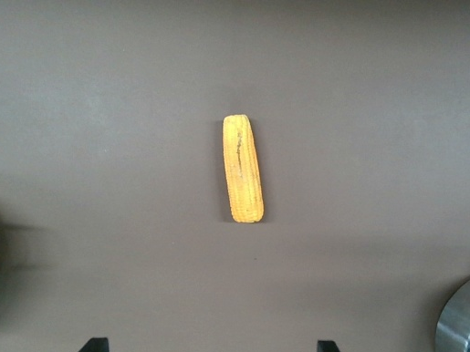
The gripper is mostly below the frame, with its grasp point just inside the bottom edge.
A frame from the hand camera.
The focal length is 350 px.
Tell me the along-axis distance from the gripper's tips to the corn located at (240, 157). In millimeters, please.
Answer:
343 millimeters.
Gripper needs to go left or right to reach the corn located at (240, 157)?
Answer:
Right.
